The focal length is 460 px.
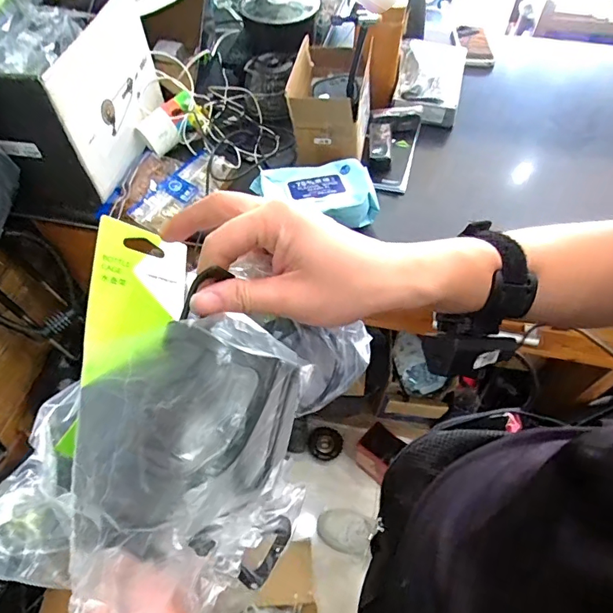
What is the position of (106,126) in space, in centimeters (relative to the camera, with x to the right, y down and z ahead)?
(-33.0, -29.7, 76.5)

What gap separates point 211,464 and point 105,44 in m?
0.779

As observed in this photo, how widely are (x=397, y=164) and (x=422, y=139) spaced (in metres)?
0.147

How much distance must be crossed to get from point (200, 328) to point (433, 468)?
0.302 m

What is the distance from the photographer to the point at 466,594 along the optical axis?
274mm

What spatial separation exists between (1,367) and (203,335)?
3.220 feet

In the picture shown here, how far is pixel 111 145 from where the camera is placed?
2.569 ft

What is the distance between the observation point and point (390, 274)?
0.271 meters

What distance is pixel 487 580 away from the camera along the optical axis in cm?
26.4

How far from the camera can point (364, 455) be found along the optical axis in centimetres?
131.9

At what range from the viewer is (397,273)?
10.77 inches

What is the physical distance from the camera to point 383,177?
84.7cm

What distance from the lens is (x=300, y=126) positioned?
2.631 ft

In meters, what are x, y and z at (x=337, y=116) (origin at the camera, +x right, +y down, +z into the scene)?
(0.051, -0.312, 0.762)

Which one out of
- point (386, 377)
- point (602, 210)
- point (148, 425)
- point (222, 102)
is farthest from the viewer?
point (602, 210)

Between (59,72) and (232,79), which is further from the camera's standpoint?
(232,79)

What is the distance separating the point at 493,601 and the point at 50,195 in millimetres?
846

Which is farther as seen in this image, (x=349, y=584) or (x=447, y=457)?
(x=349, y=584)

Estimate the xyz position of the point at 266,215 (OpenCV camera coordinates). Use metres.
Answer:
(-0.023, -0.051, 0.260)

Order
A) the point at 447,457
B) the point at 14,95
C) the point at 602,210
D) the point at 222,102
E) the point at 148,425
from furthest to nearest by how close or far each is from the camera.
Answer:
the point at 602,210 > the point at 222,102 > the point at 14,95 > the point at 447,457 > the point at 148,425

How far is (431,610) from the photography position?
30.5cm

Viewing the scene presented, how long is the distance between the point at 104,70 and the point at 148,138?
0.138 meters
